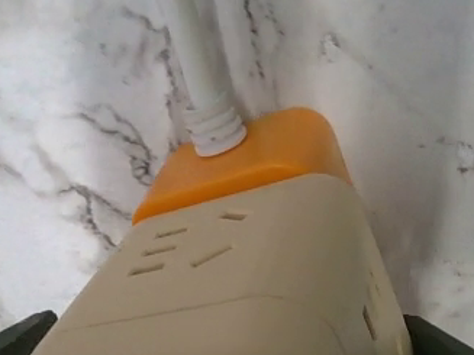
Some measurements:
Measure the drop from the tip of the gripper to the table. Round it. 3 cm
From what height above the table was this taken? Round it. 14 cm
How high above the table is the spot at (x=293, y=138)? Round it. 2 cm
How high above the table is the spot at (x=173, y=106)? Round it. 0 cm
